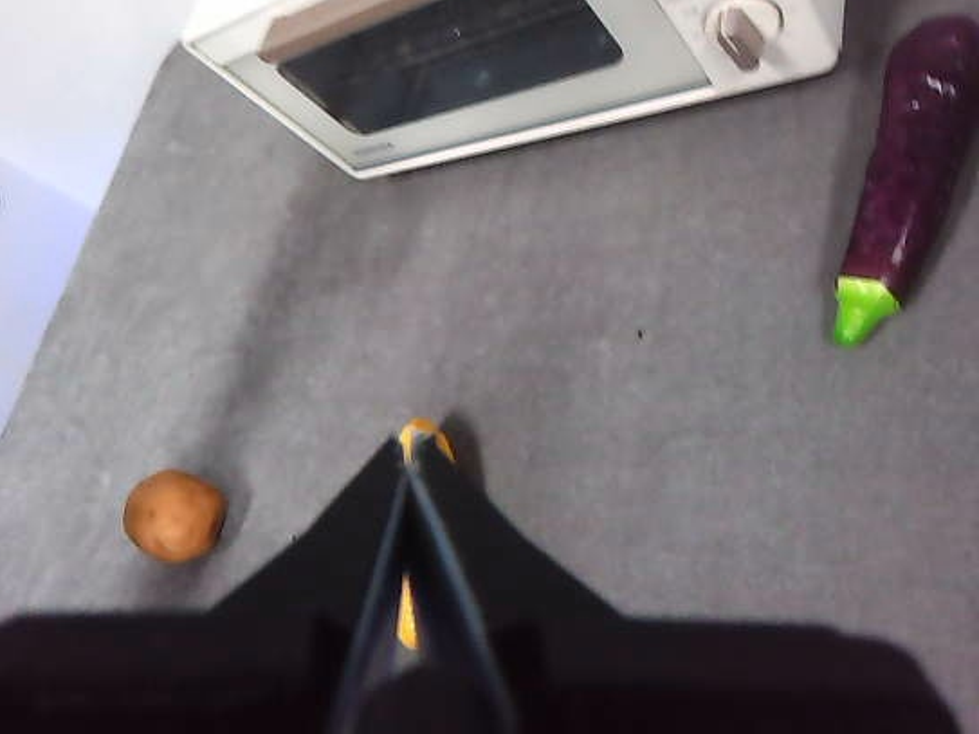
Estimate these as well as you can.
How far is the purple eggplant located at 929,116 from where the picture was taken?
[a] 21.0 cm [b] 36.9 cm
b
Would you say the purple eggplant located at 929,116 is left or right of the gripper?
[a] left [b] right
b
In the tool frame, where vertically is the purple eggplant located at 929,116 compared with the gripper's line of pointing (centimetres)?
1.6 cm up
